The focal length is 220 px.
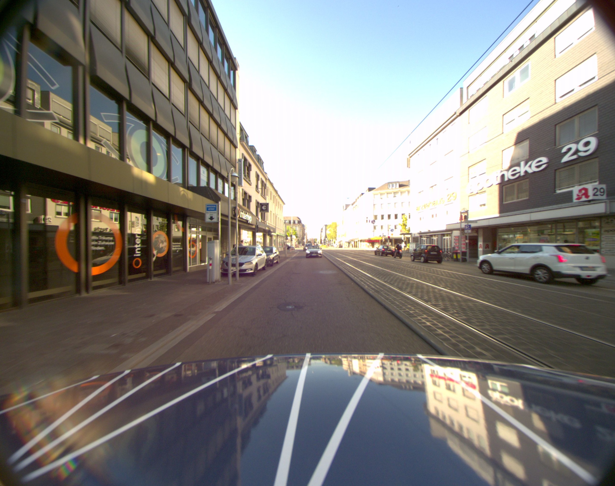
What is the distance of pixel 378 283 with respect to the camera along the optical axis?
28.3 ft

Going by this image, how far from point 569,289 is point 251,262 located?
12.5m

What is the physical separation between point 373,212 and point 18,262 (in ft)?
208

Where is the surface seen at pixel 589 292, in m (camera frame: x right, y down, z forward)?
(9.70, 1.62, 7.46)

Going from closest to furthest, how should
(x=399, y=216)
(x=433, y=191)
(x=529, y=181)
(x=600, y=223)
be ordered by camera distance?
1. (x=600, y=223)
2. (x=529, y=181)
3. (x=433, y=191)
4. (x=399, y=216)

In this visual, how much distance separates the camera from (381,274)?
1107cm

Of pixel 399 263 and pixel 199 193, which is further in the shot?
pixel 399 263

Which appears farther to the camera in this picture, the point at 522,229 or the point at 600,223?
the point at 522,229

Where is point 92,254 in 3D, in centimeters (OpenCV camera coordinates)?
(-660, 26, 659)

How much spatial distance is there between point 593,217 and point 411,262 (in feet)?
33.3

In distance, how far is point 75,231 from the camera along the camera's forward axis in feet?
19.8

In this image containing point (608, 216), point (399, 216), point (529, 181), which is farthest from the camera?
point (399, 216)

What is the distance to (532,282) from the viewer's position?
9430 mm

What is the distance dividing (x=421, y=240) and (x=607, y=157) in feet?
69.4

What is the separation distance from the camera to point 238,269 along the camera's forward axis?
9.69m

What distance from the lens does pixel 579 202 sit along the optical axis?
12.2 m

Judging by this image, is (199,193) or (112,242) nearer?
(112,242)

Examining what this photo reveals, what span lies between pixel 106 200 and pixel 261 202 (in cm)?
2221

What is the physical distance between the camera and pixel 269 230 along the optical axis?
24.2 meters

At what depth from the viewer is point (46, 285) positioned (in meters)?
6.05

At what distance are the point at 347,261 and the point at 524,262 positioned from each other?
11.6 metres

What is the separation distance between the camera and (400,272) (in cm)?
1159

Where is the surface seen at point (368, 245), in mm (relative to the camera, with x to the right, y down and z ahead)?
(18283, -66, 66426)
